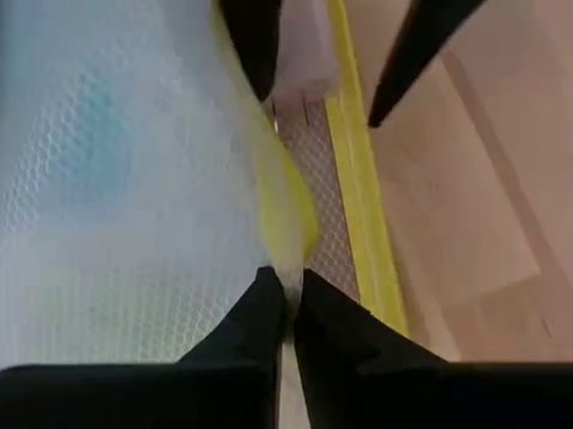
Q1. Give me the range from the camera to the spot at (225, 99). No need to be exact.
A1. 0.14 metres.

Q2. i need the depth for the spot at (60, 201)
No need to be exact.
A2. 0.14 metres.

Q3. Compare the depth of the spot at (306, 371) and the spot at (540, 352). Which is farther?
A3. The spot at (540, 352).

